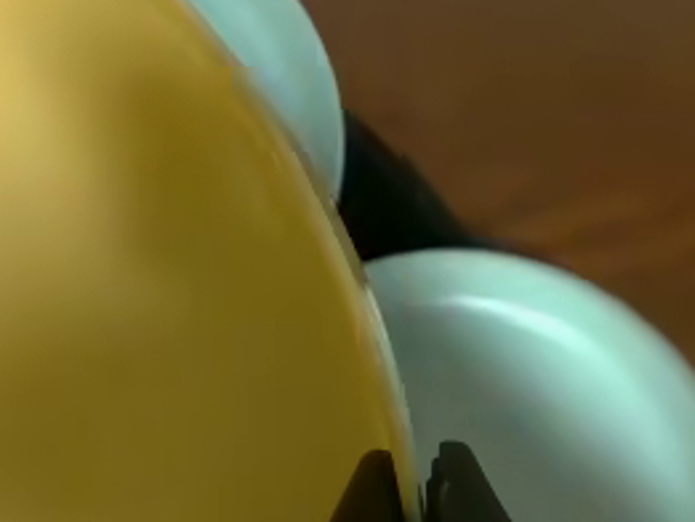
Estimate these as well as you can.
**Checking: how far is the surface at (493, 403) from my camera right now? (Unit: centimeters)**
31.2 cm

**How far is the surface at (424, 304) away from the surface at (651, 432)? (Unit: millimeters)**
91 mm

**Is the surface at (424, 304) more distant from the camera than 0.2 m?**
yep

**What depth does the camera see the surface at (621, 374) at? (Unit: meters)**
0.303 m

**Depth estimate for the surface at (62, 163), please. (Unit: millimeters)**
125 mm

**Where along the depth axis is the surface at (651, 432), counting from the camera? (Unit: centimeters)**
30.1 cm

